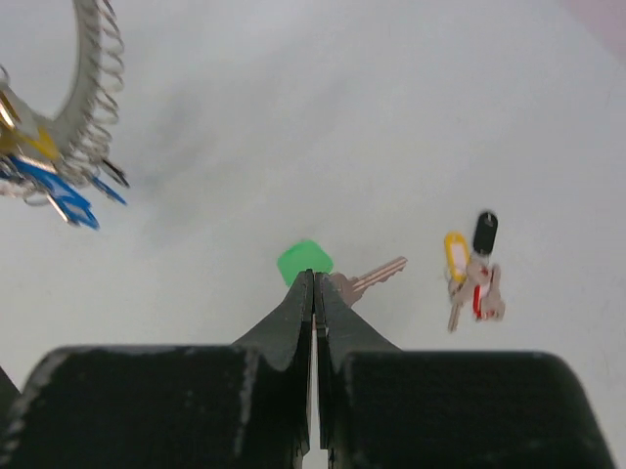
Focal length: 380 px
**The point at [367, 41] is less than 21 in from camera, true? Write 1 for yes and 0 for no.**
1

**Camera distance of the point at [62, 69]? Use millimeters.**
360 mm

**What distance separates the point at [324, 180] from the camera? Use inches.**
14.5 in

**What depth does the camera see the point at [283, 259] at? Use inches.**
13.6 in

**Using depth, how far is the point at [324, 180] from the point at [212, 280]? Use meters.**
0.140 m

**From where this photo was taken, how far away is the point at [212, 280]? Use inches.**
13.0 in

